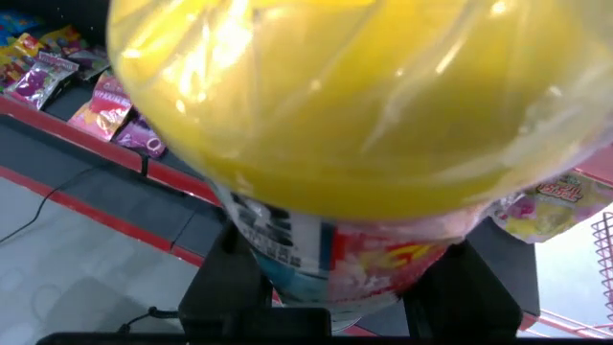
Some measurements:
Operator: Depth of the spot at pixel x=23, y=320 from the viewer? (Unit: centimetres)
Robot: 93.2 cm
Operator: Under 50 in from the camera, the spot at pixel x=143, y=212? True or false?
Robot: True
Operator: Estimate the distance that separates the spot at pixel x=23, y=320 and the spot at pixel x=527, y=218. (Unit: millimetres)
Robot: 1367 mm
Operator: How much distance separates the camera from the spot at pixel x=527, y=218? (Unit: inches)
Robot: 27.3 in
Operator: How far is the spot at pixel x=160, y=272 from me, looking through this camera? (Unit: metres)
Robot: 1.035 m
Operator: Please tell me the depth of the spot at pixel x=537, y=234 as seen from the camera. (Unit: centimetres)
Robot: 70.1 cm
